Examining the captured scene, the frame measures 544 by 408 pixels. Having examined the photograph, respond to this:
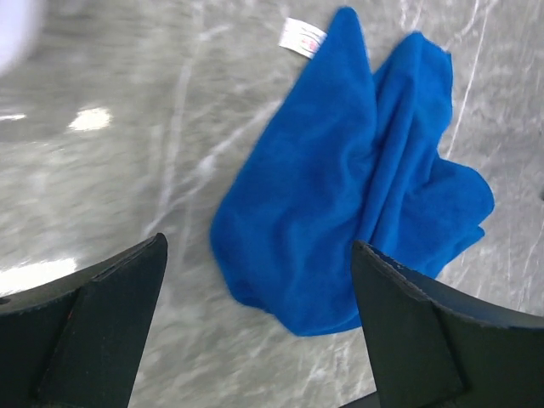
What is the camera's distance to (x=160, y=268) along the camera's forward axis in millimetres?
141

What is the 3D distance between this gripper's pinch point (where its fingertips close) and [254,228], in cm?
12.3

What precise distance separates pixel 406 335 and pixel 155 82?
22.4 cm

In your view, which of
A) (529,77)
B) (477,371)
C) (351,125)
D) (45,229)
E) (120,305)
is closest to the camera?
(477,371)

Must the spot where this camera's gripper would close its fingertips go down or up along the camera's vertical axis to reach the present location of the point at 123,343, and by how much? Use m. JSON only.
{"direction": "down", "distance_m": 0.027}

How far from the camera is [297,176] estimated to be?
0.946 ft

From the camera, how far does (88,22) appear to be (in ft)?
0.699

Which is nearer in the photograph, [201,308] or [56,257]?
[56,257]

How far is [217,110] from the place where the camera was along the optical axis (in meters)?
0.255

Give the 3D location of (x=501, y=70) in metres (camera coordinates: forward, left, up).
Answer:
(0.390, -0.274, 0.160)

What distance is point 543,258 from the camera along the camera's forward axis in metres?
0.481

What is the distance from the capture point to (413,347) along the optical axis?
0.273 feet

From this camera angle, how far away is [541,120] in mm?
435

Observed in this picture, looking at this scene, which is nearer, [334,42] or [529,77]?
[334,42]

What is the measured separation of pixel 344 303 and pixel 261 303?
0.071 metres

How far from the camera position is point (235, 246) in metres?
0.266

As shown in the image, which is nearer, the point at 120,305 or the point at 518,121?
the point at 120,305

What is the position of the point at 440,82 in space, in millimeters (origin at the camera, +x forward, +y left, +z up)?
(344, -177, 129)

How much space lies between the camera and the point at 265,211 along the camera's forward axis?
0.280 meters

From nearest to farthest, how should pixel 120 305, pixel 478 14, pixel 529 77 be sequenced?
pixel 120 305, pixel 478 14, pixel 529 77

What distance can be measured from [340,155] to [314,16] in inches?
4.68

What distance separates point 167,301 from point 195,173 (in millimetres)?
102

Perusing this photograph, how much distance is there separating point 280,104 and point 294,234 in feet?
0.357

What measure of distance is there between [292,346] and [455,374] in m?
0.269

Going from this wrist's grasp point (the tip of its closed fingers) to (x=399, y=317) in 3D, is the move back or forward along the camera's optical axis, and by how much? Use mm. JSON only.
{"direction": "back", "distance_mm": 57}

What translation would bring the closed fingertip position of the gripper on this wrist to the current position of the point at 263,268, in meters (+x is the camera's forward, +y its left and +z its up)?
(0.119, 0.000, -0.032)

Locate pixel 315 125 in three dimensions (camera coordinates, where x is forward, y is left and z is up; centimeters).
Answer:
(28.9, -3.9, 7.0)
